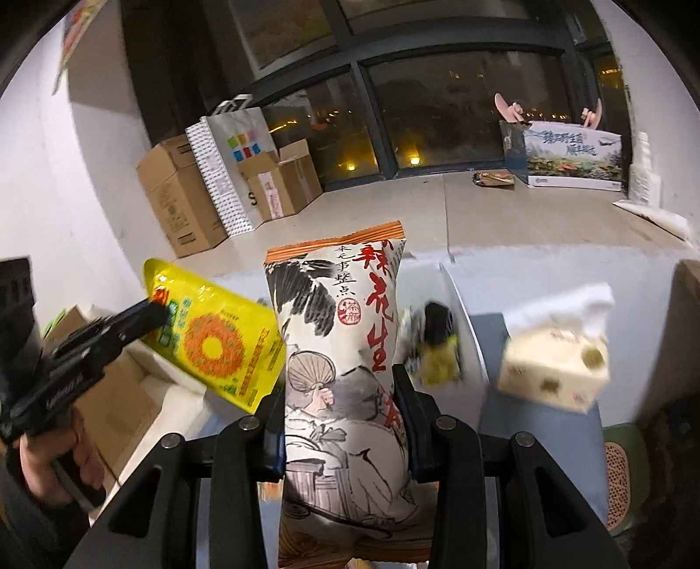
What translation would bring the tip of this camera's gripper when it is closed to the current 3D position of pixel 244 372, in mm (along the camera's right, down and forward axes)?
(-76, 15, 58)

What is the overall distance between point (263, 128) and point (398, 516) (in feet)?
3.43

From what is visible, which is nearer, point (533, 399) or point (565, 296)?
point (565, 296)

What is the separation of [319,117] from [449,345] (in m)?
0.85

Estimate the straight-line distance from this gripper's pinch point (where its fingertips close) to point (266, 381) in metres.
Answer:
0.09

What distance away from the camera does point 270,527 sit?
221 mm

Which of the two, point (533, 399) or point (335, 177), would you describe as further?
point (335, 177)

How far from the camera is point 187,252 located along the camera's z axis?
811 millimetres

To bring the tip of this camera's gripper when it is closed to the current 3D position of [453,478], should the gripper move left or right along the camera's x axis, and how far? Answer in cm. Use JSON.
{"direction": "right", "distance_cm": 2.5}

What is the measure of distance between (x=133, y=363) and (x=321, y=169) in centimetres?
122.5

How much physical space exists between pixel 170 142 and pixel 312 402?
864 mm

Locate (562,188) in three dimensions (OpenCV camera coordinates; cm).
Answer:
(50.7, -26.5, 43.1)

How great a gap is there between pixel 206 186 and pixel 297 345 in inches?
32.73

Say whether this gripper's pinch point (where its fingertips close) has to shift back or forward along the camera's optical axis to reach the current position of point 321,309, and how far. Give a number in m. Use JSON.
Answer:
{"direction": "back", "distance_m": 0.039}

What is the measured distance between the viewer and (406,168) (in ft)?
2.61

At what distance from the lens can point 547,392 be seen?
0.23 metres

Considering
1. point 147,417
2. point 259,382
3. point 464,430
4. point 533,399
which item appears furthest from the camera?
point 147,417

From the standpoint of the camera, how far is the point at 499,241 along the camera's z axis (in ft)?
1.08

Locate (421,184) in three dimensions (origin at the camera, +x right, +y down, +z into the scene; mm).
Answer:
(206, -319, 660)

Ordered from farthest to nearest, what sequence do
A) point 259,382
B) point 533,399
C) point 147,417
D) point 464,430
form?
point 147,417 → point 533,399 → point 259,382 → point 464,430

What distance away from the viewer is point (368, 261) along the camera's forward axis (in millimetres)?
105

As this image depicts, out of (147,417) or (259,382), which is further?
(147,417)

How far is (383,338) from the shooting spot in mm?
91

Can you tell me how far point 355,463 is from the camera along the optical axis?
62mm

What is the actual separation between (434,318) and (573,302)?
16.6 cm

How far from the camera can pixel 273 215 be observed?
0.78m

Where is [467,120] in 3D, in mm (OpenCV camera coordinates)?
(374, -556, 621)
